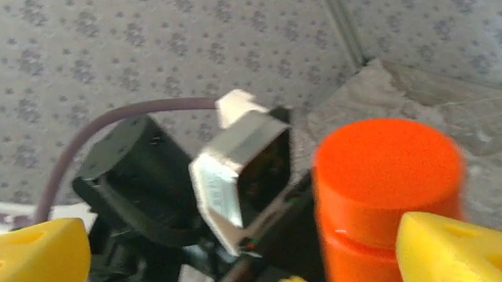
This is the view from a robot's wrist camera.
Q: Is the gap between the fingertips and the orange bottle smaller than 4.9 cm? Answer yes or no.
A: No
